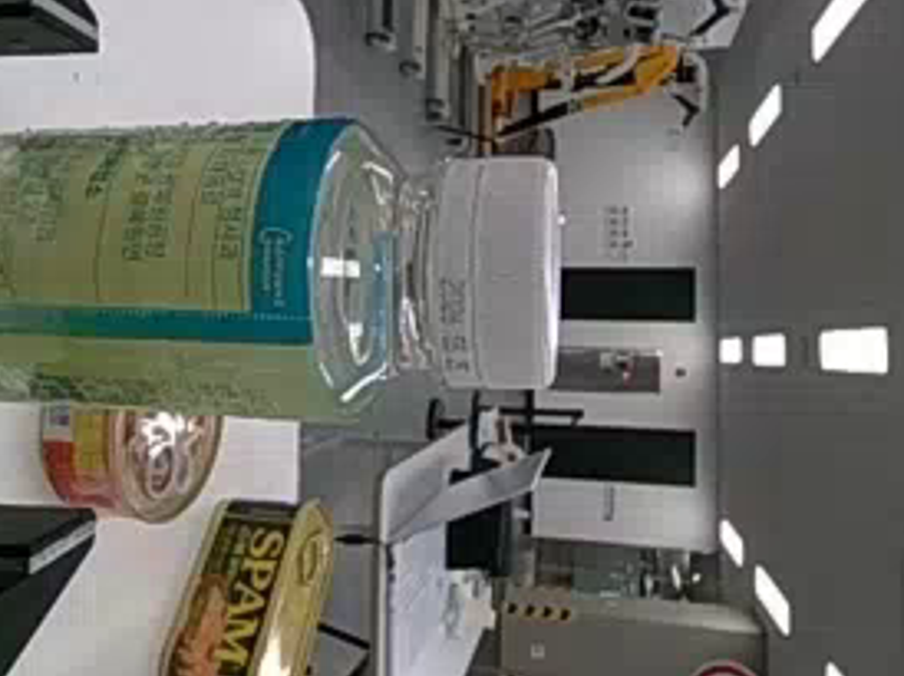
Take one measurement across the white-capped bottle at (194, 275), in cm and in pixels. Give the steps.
True size ≈ 4.9 cm
Endpoints: (194, 130), (194, 413)
Size in pixels = 413 − 130 = 283 px
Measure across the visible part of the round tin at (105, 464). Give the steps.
True size ≈ 6.8 cm
Endpoints: (39, 462), (214, 468)
Size in pixels = √((214 − 39)² + (468 − 462)²) = 175 px
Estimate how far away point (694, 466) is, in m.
8.816
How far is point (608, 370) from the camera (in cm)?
921.4
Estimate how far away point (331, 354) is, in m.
0.114
